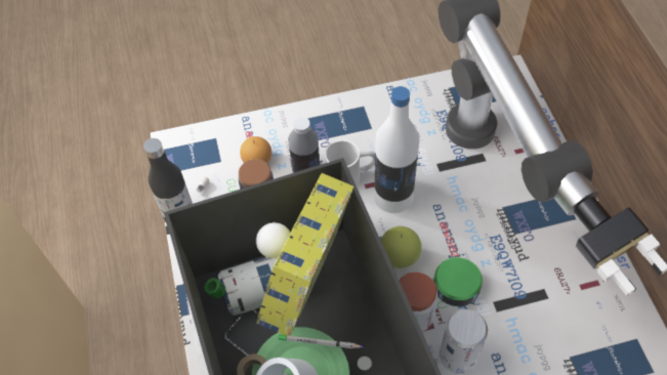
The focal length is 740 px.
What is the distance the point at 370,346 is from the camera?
1.263 metres

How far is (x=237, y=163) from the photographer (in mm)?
1493

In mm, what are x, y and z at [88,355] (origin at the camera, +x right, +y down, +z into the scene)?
(-656, 449, 1995)

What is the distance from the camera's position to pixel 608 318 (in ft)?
4.207

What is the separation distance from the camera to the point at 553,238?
137.5cm

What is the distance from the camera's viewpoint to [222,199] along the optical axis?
3.895 ft

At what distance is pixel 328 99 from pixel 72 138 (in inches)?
46.10

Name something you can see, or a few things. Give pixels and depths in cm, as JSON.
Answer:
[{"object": "ball", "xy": [272, 239], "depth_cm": 115.9}, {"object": "can", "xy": [463, 340], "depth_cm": 113.9}]

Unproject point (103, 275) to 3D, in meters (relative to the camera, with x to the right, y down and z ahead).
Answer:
(-0.654, 0.250, 2.129)

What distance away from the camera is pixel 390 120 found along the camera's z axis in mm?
1234

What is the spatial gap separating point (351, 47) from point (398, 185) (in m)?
1.351

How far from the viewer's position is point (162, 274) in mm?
2125

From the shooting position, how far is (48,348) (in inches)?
65.85

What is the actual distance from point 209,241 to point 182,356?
32.35 inches
